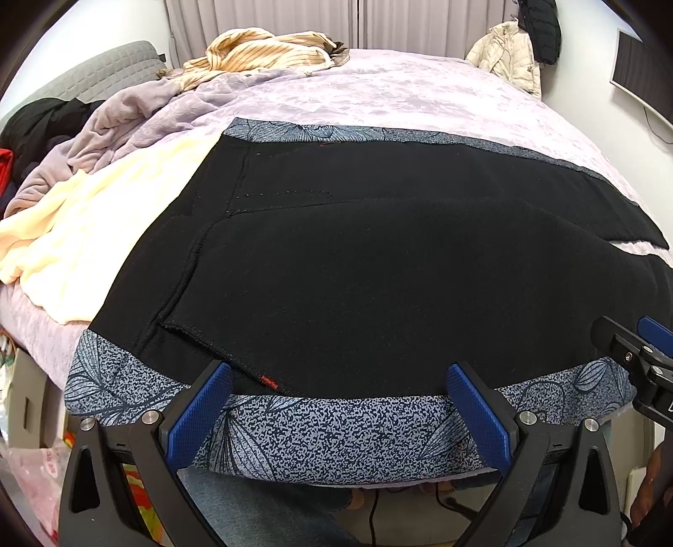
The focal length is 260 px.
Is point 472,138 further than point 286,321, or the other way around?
point 472,138

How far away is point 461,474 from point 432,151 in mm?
278

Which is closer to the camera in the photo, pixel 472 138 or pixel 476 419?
pixel 476 419

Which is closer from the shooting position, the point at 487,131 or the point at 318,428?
the point at 318,428

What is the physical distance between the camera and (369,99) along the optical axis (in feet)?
1.220

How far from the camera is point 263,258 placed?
0.149m

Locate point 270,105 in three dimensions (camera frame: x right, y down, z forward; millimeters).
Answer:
(-119, -321, 369)

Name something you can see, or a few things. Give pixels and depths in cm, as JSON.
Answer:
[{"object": "bed", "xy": [421, 97], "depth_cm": 37.9}]

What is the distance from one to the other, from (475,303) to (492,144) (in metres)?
0.266

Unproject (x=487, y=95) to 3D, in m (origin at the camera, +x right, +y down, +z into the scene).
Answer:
(0.384, -0.490, 0.449)

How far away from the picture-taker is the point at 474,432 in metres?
0.073

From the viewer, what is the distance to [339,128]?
0.274 meters

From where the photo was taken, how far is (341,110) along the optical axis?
13.37 inches

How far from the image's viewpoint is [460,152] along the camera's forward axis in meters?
0.235

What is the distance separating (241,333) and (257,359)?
1.7cm

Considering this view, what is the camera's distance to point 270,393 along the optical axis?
11.7 cm

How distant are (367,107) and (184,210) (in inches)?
12.99

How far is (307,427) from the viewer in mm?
103
